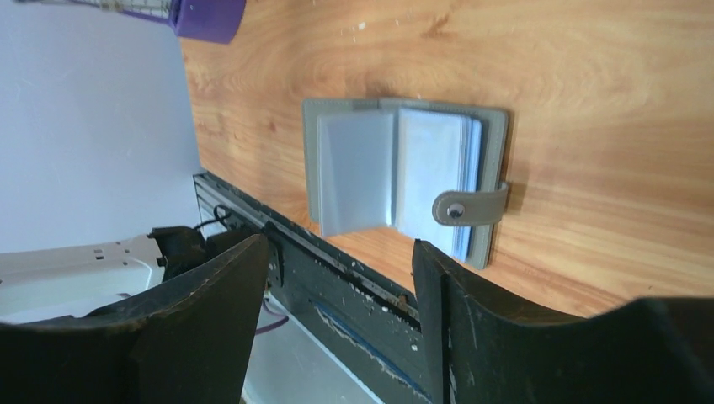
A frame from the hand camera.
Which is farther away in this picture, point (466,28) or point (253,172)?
Point (253,172).

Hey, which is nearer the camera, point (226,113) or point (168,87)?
Point (226,113).

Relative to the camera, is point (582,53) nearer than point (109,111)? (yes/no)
Yes.

